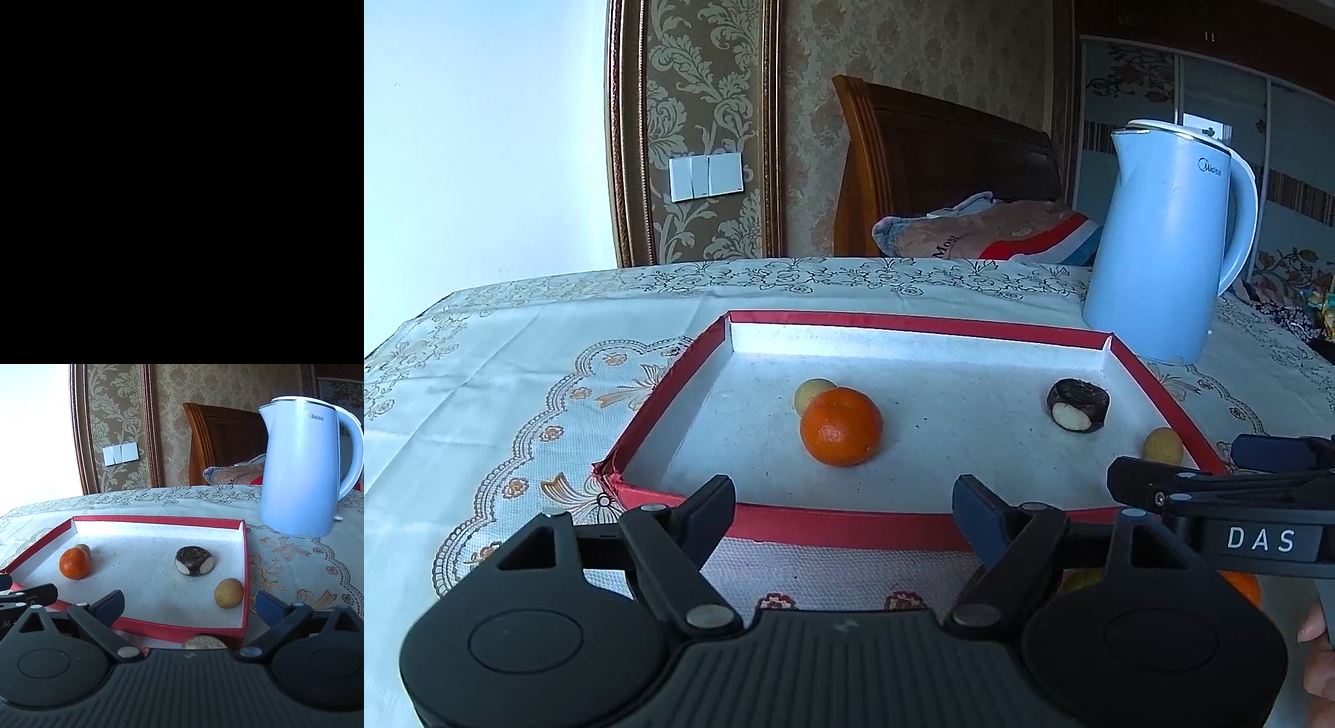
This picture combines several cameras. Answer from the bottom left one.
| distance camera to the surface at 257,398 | 135.8 cm |
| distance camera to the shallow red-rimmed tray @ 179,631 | 15.1 cm |
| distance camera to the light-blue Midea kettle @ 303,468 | 26.6 cm |
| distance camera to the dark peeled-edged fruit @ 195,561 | 23.2 cm |
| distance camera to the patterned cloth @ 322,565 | 23.4 cm |
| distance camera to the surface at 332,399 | 201.0 cm |
